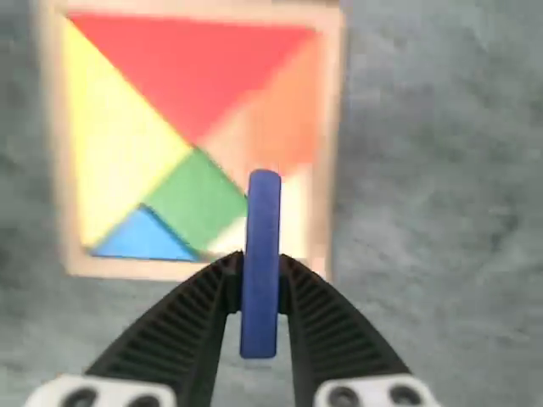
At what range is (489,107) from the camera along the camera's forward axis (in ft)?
0.561

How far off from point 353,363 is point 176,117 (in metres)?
0.133

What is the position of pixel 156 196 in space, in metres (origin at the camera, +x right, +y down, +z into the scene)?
(-0.053, -0.002, 0.184)

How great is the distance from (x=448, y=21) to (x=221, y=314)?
15.0 cm

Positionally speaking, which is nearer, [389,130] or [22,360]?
[389,130]

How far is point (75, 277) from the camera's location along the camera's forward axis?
210 mm

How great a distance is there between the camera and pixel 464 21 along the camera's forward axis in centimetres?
16.2

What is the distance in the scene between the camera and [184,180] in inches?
7.16

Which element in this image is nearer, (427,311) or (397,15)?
(397,15)

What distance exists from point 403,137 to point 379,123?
0.013m

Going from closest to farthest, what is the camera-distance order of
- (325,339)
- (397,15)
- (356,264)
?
(325,339) < (397,15) < (356,264)

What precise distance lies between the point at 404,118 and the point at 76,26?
5.99 inches

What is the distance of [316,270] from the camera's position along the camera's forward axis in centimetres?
18.9

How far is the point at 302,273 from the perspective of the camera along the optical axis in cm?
11.6

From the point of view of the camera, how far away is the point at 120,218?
0.187 metres

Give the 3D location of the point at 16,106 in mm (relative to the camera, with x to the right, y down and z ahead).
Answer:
(-124, -46, 190)

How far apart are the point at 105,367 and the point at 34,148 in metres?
0.156

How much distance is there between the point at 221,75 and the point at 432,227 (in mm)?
126

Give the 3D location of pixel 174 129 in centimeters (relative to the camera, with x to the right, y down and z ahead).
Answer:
(-4.3, -3.3, 17.7)

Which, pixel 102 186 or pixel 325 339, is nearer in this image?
pixel 325 339

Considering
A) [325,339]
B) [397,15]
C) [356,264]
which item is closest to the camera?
[325,339]

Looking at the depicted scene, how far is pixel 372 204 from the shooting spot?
192 millimetres

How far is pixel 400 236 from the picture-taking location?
19.4 cm
